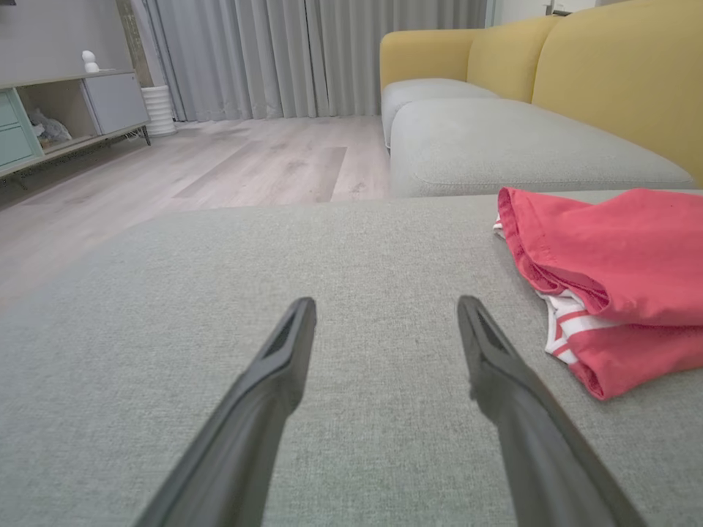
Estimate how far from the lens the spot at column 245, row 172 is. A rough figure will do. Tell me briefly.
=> 1994 millimetres, roughly.
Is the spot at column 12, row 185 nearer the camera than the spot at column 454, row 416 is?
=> nope
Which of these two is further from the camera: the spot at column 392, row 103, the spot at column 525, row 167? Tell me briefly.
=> That's the spot at column 392, row 103.
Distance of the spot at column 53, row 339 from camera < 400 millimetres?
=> yep
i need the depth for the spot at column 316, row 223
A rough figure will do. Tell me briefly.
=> It's about 387 millimetres away.
